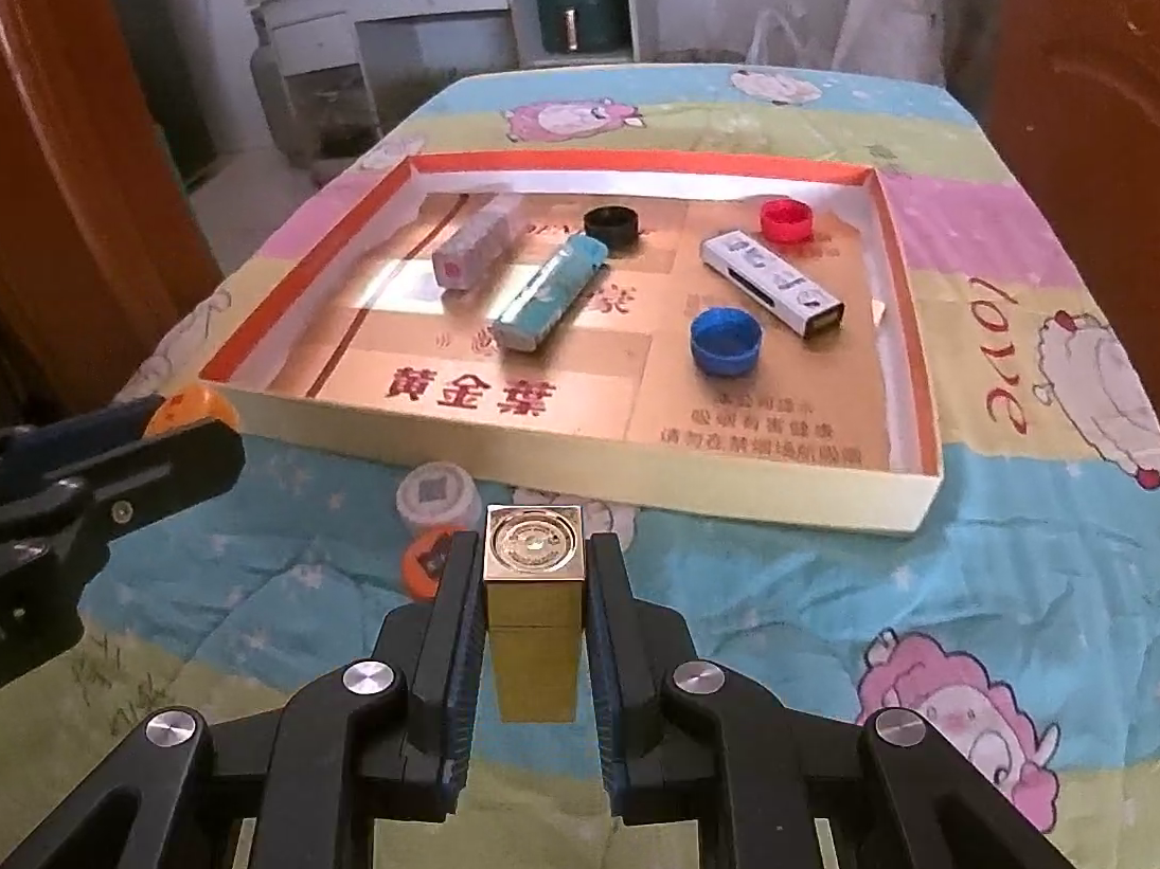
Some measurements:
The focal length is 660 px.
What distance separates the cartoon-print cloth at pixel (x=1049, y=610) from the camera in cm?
16.1
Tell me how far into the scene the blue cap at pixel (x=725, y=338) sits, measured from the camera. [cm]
27.2
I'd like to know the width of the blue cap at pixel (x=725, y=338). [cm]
3.1
